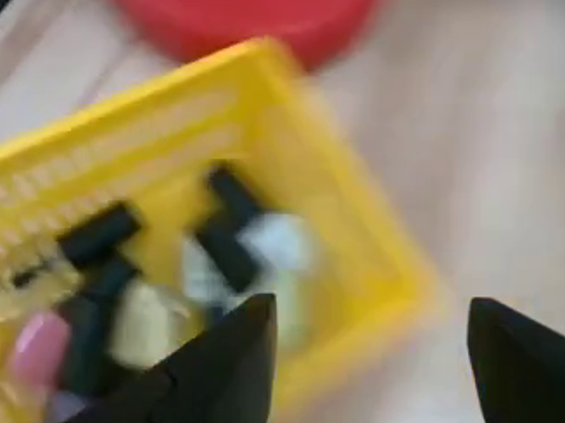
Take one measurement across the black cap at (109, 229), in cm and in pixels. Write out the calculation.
True size ≈ 2.8 cm
Edges: (66, 256), (135, 214)
Size in pixels = √((135 − 66)² + (256 − 214)²) = 81 px
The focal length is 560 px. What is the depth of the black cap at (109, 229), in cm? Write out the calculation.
Distance = focal length × true size ÷ size in pixels = 560 × 2.8 ÷ 81 = 19.4 cm
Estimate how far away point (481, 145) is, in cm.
25.7
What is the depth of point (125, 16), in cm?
24.8
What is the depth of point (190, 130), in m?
0.206
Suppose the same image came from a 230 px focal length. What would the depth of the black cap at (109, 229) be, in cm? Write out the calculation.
Distance = focal length × true size ÷ size in pixels = 230 × 2.8 ÷ 81 = 8.0 cm
